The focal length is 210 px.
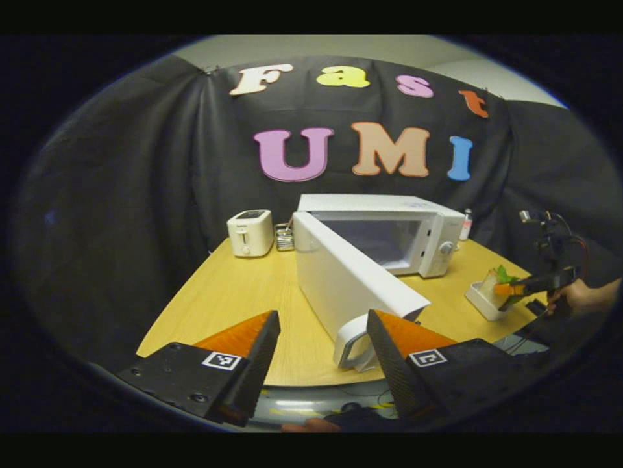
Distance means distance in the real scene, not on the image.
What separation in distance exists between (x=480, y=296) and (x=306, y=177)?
2.511 ft

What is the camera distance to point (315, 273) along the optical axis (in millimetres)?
342

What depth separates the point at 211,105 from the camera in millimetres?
656

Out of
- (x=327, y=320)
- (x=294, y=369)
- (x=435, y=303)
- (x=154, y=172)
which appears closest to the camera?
(x=294, y=369)

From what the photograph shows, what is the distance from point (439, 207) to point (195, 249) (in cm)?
97.6

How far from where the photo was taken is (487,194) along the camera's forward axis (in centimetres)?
79.0

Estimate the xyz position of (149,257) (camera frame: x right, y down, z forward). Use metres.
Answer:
(-0.583, 0.090, 0.573)

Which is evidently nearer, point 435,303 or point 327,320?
point 327,320

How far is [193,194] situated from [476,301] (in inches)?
43.27

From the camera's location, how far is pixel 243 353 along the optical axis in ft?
0.262

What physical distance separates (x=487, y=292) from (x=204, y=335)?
0.619 metres

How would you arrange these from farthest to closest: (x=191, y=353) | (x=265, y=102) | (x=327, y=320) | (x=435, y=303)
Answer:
(x=265, y=102) > (x=435, y=303) > (x=327, y=320) > (x=191, y=353)

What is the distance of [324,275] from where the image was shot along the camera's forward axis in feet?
0.978

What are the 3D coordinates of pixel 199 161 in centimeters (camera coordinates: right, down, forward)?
(-48.5, -35.3, 75.0)

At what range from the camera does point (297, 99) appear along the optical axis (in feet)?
2.238

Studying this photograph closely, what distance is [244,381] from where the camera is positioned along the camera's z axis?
0.199ft

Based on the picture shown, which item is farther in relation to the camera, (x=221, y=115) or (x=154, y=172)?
(x=221, y=115)

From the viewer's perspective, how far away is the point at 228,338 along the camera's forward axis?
9.3 centimetres

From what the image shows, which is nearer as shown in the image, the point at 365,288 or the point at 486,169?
the point at 365,288

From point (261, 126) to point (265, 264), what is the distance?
61.7 cm

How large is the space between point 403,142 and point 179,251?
109.7cm

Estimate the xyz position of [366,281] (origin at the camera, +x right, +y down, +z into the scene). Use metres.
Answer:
(0.051, 0.049, 0.182)

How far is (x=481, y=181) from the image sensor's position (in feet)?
2.508
